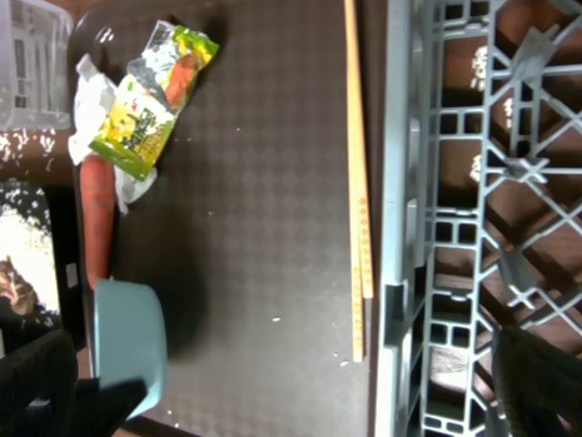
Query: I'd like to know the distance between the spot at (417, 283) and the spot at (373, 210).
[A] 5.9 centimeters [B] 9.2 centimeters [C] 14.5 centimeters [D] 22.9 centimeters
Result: A
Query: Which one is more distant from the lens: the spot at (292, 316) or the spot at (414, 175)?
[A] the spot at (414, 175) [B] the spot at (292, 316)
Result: B
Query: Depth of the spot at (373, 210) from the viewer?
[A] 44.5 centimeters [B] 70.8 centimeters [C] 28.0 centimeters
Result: C
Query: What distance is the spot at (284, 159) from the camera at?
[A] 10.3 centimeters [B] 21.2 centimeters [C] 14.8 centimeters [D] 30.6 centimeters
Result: D
